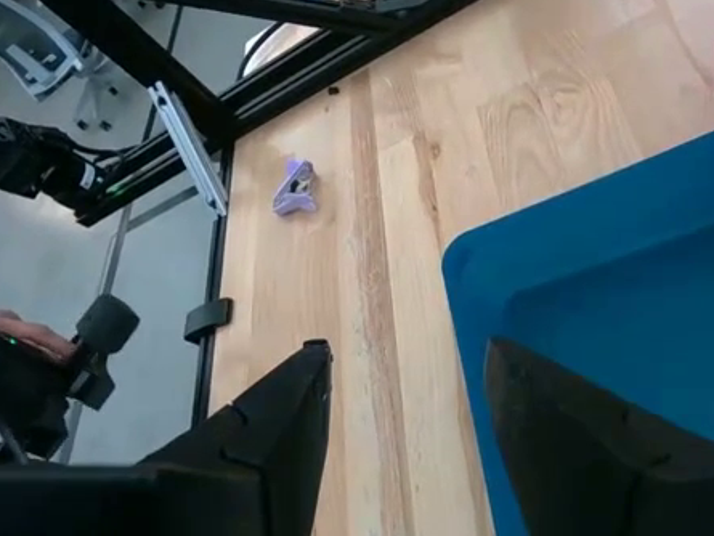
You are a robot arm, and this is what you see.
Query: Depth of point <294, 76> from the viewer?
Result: roughly 571mm
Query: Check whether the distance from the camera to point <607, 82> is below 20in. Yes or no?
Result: yes
